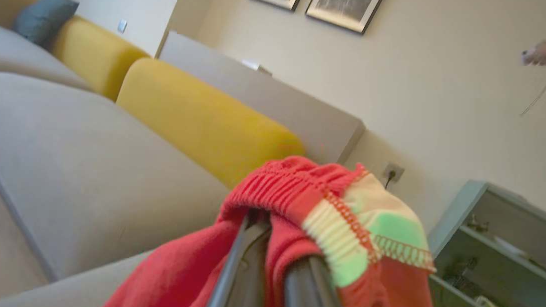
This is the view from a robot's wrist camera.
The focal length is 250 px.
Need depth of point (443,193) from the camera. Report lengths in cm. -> Around 126.8 centimetres.
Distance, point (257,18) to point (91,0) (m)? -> Around 1.618 metres.
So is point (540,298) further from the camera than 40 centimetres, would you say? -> Yes.
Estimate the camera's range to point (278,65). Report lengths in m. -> Around 1.726 metres.
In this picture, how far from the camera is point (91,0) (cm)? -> Around 216.4 centimetres.
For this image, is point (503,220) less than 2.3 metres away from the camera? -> Yes.
